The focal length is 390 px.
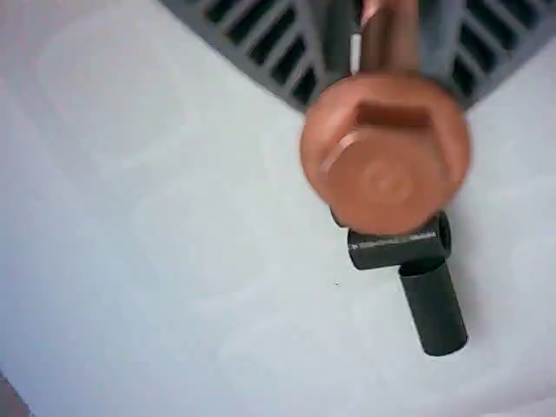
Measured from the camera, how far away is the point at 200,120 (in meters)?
0.318

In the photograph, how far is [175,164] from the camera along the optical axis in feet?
1.034

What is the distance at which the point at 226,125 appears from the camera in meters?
0.320

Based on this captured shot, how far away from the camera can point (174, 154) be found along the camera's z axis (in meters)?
0.316

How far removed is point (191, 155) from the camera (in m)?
0.318

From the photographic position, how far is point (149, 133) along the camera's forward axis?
317 millimetres

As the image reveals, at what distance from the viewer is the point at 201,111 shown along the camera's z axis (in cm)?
31.7
